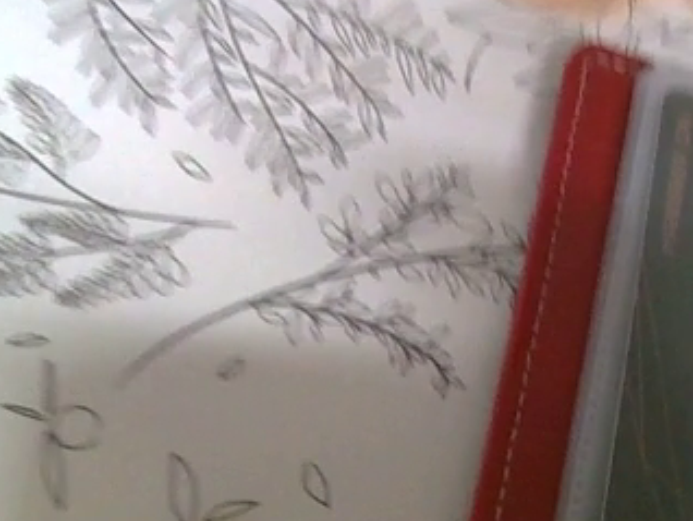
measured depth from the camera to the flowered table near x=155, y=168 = 0.143 m
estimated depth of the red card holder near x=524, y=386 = 0.131 m
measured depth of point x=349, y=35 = 0.151 m
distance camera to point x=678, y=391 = 0.126 m
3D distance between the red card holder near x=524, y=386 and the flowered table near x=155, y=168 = 0.069 m
